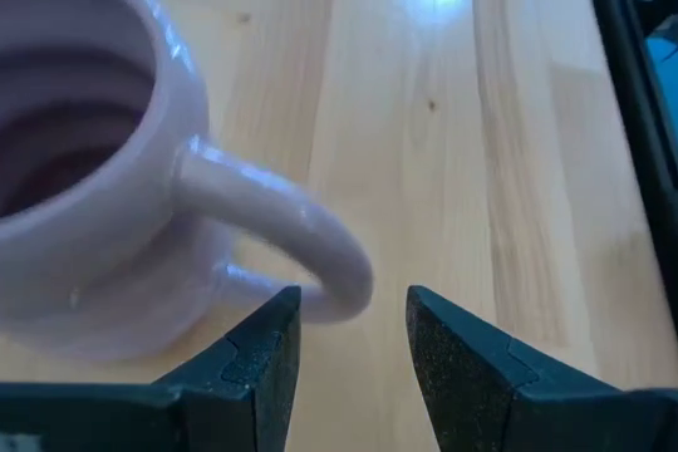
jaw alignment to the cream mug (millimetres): left by 56; up by 14
